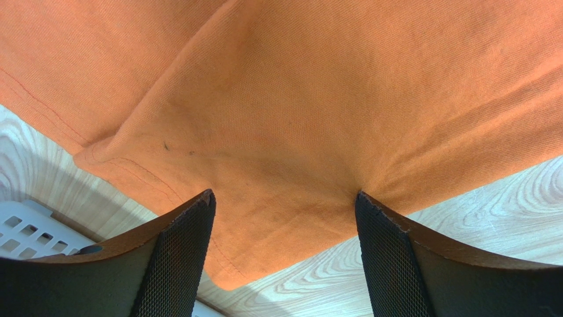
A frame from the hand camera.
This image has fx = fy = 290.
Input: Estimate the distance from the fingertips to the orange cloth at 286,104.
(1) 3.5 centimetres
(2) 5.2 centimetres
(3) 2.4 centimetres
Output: (2) 5.2 centimetres
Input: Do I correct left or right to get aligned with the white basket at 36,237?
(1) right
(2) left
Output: (2) left
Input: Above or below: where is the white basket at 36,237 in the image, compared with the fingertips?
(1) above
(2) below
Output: (2) below
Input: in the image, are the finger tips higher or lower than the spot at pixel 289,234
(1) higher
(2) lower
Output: (1) higher
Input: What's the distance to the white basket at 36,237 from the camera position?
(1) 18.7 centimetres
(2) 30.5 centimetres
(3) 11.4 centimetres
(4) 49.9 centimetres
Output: (1) 18.7 centimetres
